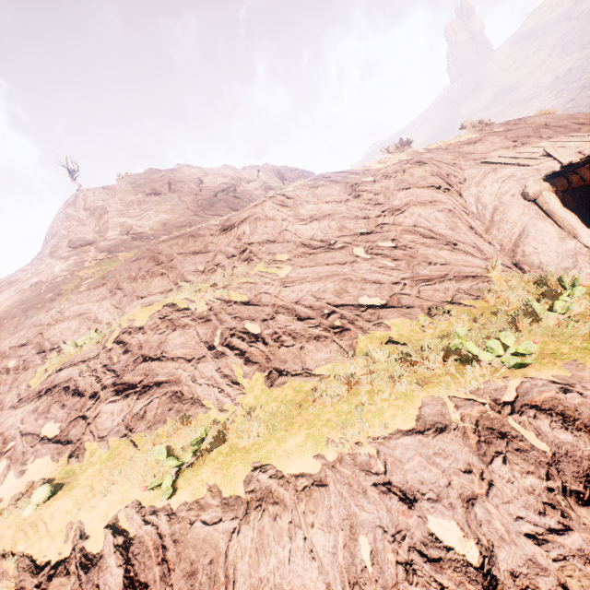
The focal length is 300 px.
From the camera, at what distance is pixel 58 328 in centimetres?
1038

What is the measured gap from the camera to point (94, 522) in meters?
3.42

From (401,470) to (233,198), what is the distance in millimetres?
31888

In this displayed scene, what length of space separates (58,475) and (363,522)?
15.9ft

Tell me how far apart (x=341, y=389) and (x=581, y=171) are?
389 inches

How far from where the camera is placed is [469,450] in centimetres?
280

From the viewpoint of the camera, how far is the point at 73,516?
3.61 metres

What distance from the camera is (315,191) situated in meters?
11.1

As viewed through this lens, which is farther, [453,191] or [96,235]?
[96,235]

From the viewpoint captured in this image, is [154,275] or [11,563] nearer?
[11,563]

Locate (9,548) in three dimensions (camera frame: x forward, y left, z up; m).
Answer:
(3.39, 3.28, -2.92)

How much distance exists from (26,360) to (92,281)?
4311mm

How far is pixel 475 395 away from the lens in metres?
3.06

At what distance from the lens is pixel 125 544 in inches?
120

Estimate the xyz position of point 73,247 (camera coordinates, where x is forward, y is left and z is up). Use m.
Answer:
(25.27, 18.99, 4.07)

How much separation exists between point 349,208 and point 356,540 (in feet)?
30.0

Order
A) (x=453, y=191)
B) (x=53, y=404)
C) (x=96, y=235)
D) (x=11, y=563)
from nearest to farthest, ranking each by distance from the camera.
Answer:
(x=11, y=563) < (x=53, y=404) < (x=453, y=191) < (x=96, y=235)

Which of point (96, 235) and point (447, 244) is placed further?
point (96, 235)

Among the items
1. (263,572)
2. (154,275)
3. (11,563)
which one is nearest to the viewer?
(263,572)

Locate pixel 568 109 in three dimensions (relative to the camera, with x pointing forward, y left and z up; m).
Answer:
(73.06, -67.70, 46.01)

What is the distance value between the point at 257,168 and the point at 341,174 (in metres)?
31.4

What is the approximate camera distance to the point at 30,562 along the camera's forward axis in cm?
321

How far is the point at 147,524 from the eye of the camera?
3133 millimetres
